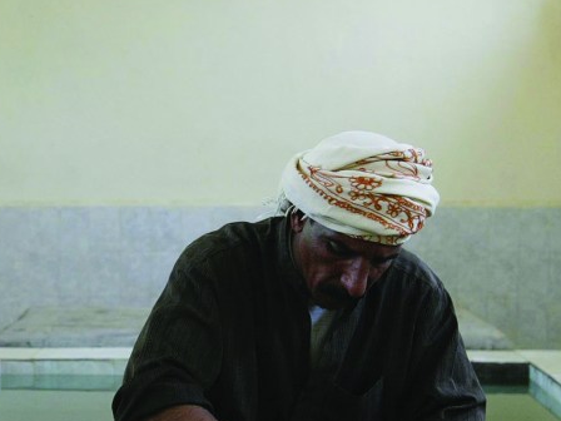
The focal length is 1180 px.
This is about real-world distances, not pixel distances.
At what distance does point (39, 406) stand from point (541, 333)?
3937 mm

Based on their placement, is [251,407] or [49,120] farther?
[49,120]

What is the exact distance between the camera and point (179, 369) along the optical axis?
207 cm

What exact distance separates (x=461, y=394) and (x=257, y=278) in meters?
0.46

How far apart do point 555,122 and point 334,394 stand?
19.6 feet

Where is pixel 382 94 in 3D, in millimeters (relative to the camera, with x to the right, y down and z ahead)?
(651, -742, 7780)

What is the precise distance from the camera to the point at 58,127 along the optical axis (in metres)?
7.63

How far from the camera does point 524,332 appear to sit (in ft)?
25.7

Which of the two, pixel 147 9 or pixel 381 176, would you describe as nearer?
pixel 381 176

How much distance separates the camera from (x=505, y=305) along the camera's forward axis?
7791 millimetres

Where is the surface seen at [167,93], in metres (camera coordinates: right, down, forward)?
(-0.74, -0.76, 7.67)

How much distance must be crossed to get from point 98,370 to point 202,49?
3.08 m

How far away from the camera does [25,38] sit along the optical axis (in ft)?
24.9

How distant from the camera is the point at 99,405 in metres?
5.00

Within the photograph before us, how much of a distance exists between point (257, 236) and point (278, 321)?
18 cm

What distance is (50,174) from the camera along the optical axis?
25.1 feet

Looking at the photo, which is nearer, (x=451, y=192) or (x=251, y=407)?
(x=251, y=407)

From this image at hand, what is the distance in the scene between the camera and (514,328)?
7827 mm

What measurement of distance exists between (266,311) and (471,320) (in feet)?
13.6

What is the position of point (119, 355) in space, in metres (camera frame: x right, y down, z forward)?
(-0.72, 0.64, 5.18)

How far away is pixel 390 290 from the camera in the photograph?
2275 mm
